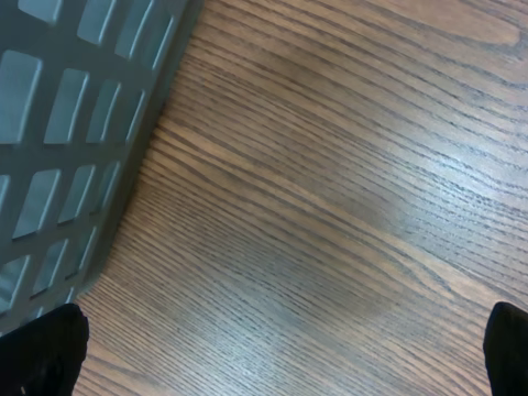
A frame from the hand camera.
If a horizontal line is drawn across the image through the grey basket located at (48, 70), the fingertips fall below it.
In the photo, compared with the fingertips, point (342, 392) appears lower.
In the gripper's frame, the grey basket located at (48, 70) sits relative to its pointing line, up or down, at 5.8 cm up.
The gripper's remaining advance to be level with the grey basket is 5.8 cm.
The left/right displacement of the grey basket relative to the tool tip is 7.8 cm left.
